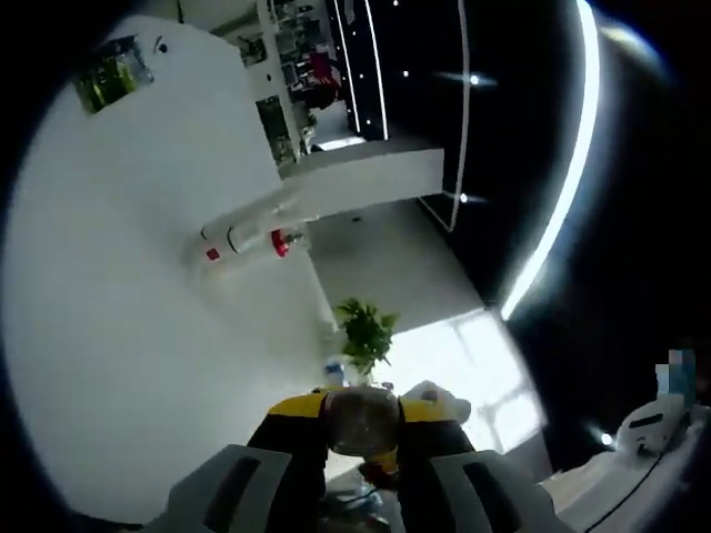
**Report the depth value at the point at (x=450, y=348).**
2.453m.

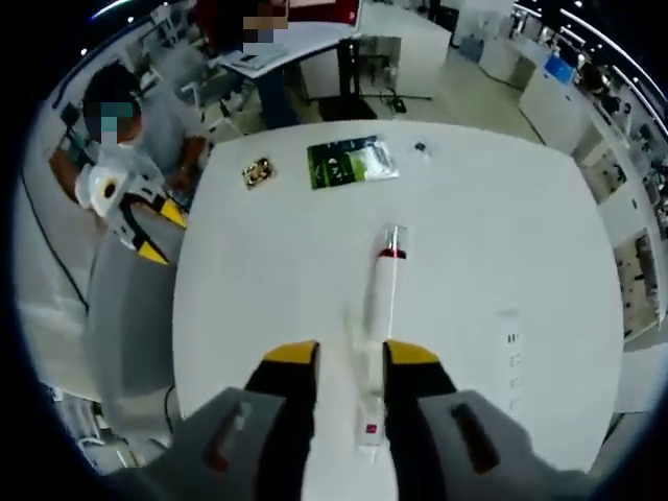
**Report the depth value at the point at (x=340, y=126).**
0.442m.

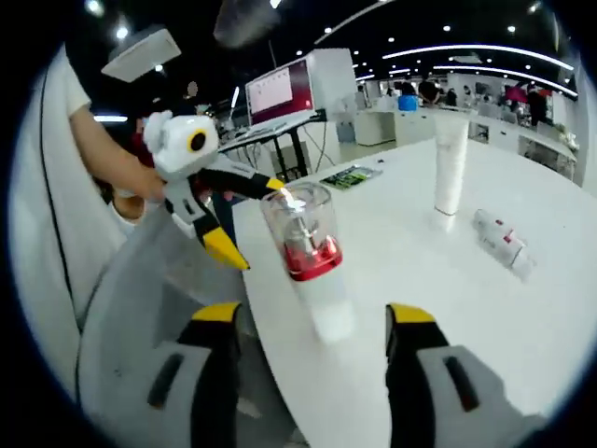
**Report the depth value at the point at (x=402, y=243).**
0.288m.

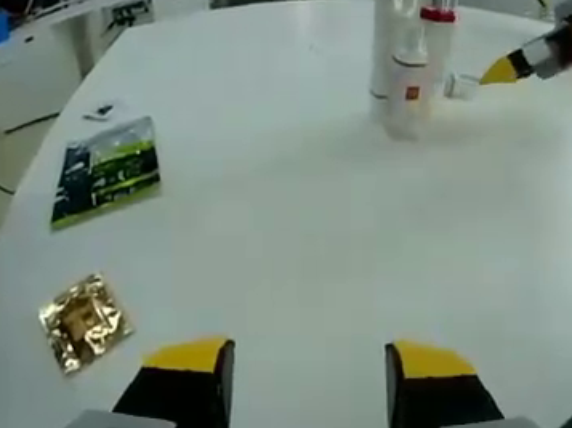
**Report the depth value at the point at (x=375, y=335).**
0.187m.

